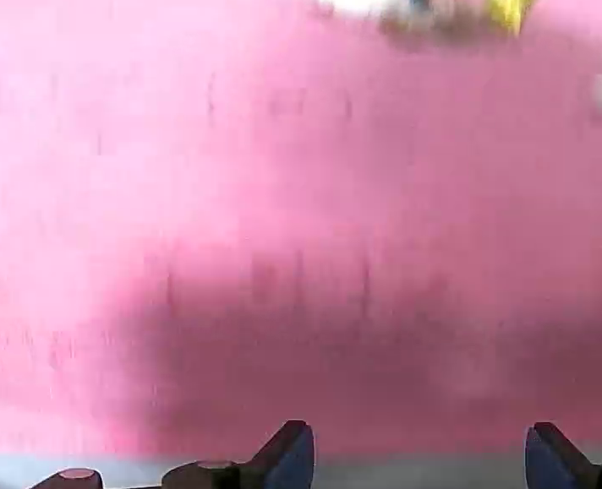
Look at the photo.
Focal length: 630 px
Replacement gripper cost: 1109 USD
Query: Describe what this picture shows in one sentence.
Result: A blurry view looks down on a pink surface, with dark gripper parts at the bottom edge and a partly visible white and yellow item at the top.
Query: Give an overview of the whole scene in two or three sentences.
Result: A pink surface with soft shadows fills most of the blurry image. Dark gripper parts poke in along the bottom edge, in front of a pale grey strip. At the top edge, something with white and yellow areas is cut off by the frame.
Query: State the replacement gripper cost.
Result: 1109 USD
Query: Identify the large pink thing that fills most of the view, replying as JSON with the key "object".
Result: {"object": "flat surface, possibly covered with a cloth"}
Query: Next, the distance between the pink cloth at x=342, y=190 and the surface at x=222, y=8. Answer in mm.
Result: 193 millimeters
